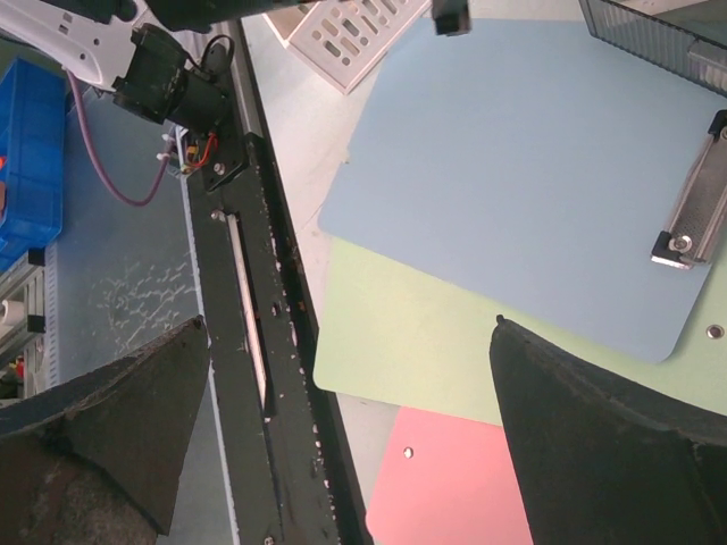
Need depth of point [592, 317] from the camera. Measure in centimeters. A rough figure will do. 31
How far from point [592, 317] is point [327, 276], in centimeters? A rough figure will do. 23
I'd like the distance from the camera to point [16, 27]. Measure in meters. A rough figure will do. 0.39
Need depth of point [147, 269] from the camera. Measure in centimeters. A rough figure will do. 63
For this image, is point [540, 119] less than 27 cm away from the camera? no
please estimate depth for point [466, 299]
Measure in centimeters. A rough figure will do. 37
